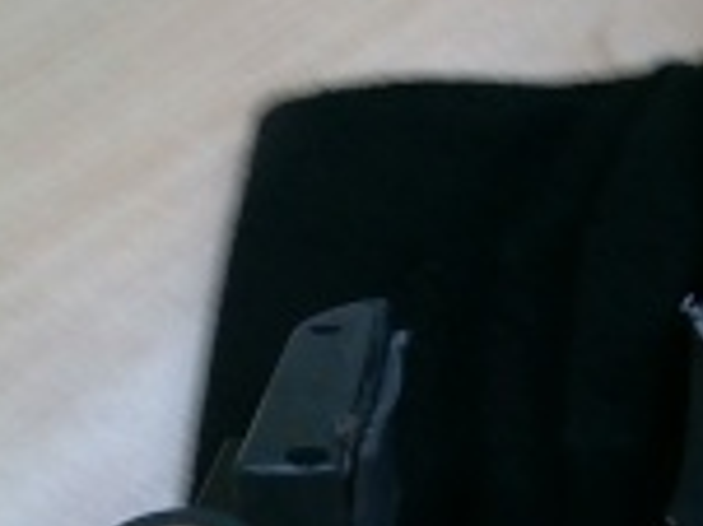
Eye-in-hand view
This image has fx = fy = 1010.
I need to know which of the point at (444, 86) and the point at (593, 295) is farther from the camera.
A. the point at (593, 295)
B. the point at (444, 86)
=> B.
I need to know which of the point at (365, 216) and the point at (100, 151) is farther from the camera.
A. the point at (100, 151)
B. the point at (365, 216)
=> A.
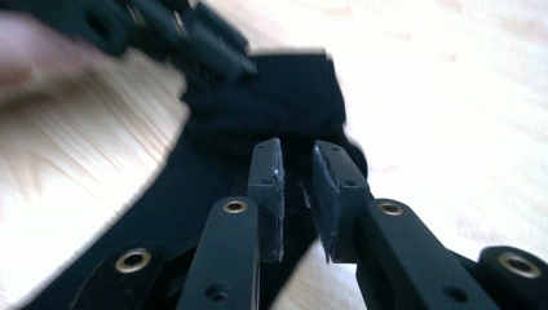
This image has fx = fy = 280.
I need to know which of the point at (78, 230) and the point at (406, 69) is farther from the camera.
A. the point at (406, 69)
B. the point at (78, 230)
=> A.
I need to know which of the point at (162, 36) and the point at (353, 27) is farther from the camera.
A. the point at (353, 27)
B. the point at (162, 36)
=> A.
